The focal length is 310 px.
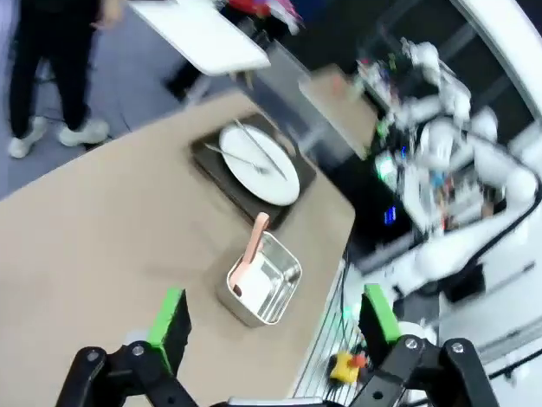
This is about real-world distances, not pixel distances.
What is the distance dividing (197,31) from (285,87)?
5.963 ft

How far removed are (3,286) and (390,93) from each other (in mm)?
4344

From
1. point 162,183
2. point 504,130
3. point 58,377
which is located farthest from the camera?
point 504,130

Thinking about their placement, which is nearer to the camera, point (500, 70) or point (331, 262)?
point (331, 262)

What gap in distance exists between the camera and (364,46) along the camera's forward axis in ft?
12.539

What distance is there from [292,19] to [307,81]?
958 millimetres

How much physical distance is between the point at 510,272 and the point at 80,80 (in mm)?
3046

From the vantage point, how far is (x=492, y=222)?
2.376 ft

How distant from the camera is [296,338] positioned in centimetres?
60.8

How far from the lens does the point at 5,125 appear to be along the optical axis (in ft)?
3.943

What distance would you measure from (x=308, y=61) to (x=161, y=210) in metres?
4.317

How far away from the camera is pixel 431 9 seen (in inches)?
121.55

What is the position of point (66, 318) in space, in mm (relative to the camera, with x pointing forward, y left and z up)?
(358, 289, -161)

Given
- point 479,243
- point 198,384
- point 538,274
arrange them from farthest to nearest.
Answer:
point 538,274 > point 479,243 > point 198,384

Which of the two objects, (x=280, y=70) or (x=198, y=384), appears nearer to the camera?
(x=198, y=384)

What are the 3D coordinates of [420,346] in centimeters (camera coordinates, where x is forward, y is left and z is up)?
(10.1, -5.7, -5.4)

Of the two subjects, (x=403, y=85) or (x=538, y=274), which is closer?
(x=538, y=274)

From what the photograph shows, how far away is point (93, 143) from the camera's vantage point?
4.948 feet

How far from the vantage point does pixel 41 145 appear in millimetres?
1320

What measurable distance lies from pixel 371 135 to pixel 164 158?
1832mm

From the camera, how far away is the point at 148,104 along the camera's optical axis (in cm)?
199.6

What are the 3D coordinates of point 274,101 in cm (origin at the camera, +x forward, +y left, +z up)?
(282.8, -2.8, 94.7)

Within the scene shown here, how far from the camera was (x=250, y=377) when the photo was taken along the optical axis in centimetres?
49.2
